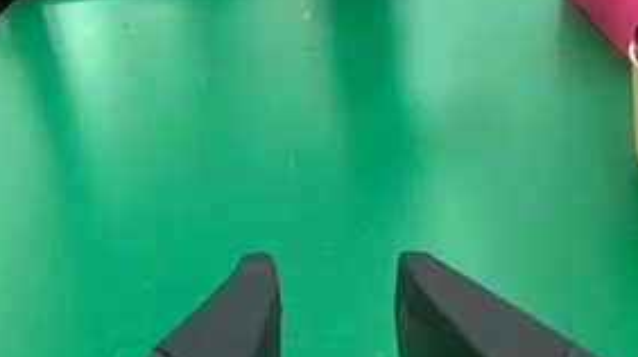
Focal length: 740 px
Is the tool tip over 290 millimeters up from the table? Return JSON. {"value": false}
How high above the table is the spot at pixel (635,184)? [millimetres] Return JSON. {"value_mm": 0}
